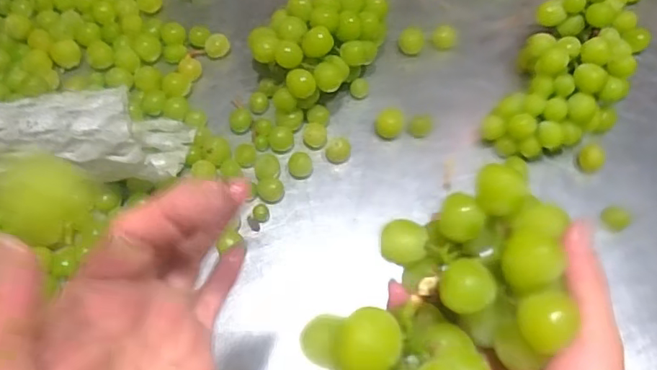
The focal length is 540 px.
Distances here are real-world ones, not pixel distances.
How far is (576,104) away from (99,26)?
1.651ft

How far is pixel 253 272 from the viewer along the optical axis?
48.3 cm

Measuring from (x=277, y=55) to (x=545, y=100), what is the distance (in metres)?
0.262

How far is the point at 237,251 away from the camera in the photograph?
0.270 meters

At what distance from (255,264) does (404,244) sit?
0.246 meters

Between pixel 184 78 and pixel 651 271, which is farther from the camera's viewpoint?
pixel 184 78

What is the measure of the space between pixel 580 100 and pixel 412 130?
6.36 inches

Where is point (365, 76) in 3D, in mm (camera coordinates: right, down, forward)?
(41, -119, 584)

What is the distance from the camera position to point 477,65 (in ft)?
2.006

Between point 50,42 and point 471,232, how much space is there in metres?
0.516

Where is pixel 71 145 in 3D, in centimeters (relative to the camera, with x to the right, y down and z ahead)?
(-20.4, -3.2, 43.6)

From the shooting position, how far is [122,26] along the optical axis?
1.955ft

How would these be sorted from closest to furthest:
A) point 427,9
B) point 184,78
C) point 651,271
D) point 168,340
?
point 168,340 < point 651,271 < point 184,78 < point 427,9

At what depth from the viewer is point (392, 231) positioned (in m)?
0.269

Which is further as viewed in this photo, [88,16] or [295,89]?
[88,16]

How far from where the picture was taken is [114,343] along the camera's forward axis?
19.6 centimetres

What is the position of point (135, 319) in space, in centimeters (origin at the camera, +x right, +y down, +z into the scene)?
(-7.3, 5.1, 20.8)

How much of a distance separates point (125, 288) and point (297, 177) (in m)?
0.320

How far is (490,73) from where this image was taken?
613 mm

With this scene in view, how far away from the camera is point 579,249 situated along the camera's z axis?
0.751 ft

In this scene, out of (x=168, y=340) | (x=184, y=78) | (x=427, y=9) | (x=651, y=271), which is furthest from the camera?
(x=427, y=9)

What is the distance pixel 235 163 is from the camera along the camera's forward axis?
527 millimetres

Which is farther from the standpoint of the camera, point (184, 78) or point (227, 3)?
point (227, 3)
